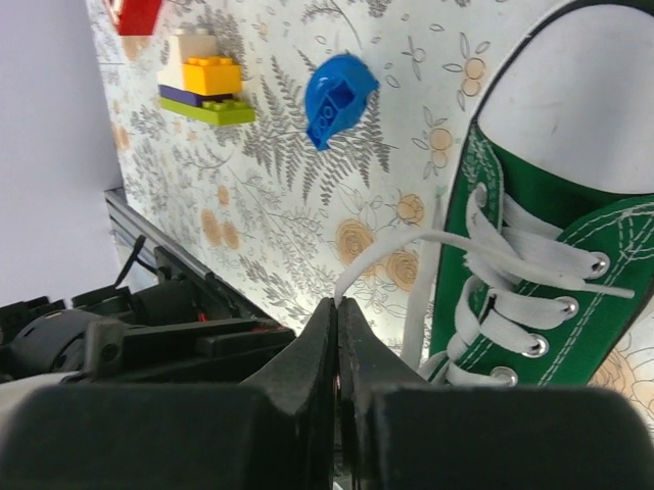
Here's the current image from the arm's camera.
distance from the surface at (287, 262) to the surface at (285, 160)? Best guess: 3.4 inches.
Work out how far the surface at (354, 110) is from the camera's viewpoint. That's 9.6 inches.
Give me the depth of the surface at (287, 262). Looks like 14.4 inches.
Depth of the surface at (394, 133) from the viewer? The camera is 9.5 inches from the surface at (394, 133).
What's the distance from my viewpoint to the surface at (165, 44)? About 16.2 inches.
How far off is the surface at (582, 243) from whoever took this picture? It's roughly 5.3 inches from the lens.
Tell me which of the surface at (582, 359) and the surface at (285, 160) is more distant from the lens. My answer is the surface at (285, 160).
